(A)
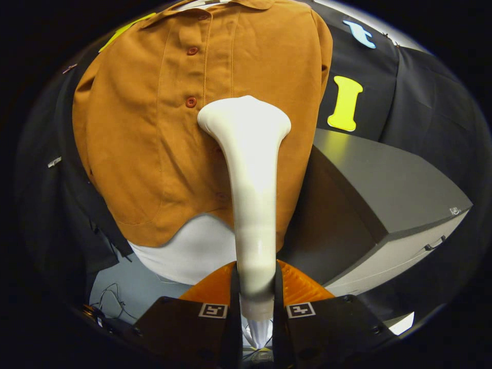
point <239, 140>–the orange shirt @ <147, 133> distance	5.9 in
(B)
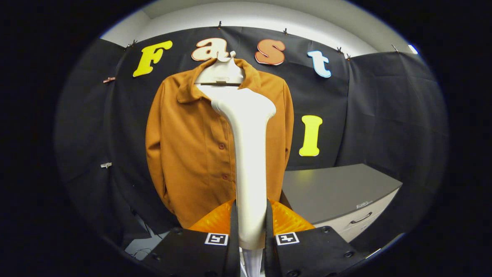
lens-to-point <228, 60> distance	13.9 in
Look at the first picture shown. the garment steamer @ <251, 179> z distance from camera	5.0 in
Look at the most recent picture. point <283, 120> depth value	14.5 in
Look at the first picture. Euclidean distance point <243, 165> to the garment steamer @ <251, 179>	0.6 in
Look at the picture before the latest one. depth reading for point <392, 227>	3.1 in
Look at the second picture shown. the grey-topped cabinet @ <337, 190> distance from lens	13.0 in
